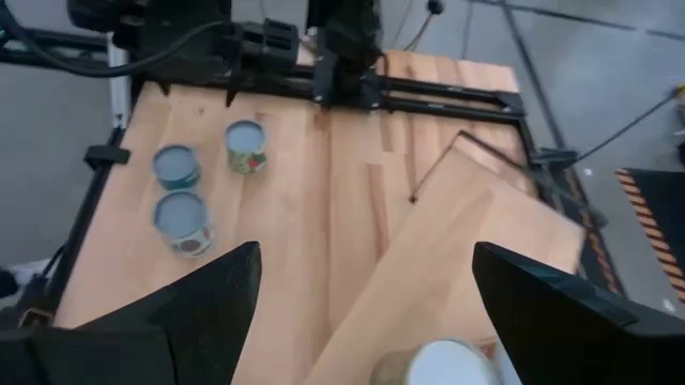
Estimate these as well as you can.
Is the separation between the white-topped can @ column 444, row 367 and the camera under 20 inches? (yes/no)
yes
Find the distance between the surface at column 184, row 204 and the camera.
17.1 inches
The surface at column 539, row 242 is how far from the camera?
16.5 inches
